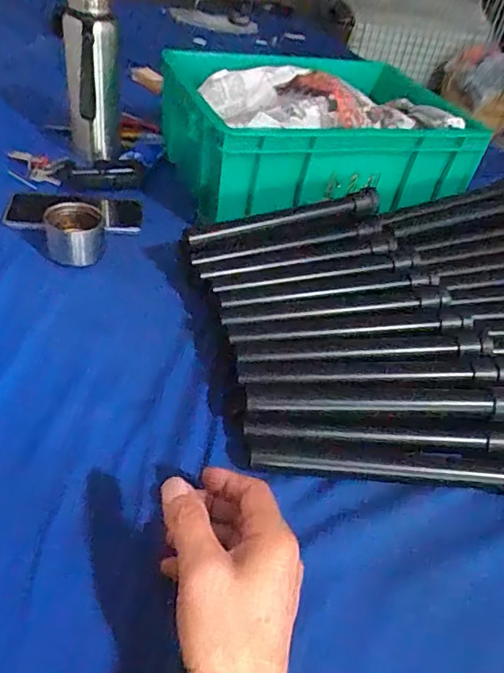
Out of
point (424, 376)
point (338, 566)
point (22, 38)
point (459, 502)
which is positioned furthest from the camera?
point (22, 38)

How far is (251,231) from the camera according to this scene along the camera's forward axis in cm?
57.9

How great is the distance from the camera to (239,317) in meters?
0.500

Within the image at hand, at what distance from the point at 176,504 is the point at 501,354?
0.357 meters

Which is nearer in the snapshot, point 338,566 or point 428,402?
point 338,566

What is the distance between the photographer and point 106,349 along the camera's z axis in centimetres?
50.4

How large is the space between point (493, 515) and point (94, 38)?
67.9cm

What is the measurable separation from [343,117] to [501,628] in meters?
0.585

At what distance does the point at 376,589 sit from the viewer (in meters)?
0.364

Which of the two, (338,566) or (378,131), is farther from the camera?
(378,131)

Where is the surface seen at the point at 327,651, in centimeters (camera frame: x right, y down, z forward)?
(4.9, 20.4, 33.4)

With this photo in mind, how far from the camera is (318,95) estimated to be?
2.314 ft

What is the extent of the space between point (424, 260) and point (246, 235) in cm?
21.0

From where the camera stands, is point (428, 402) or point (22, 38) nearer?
point (428, 402)

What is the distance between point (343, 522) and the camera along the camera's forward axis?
0.393 meters

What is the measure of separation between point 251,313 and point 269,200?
23.0cm

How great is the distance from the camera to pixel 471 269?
0.608 metres

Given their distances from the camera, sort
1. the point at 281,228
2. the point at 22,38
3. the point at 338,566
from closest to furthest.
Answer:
the point at 338,566, the point at 281,228, the point at 22,38

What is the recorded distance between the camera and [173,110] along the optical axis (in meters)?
0.670

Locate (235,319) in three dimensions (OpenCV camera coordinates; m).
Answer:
(-0.016, -0.016, 0.496)

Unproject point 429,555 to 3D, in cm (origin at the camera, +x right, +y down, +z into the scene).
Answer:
(13.1, 16.1, 38.1)

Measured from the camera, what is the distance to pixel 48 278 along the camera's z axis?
0.566 m

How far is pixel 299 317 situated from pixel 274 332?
3.4cm
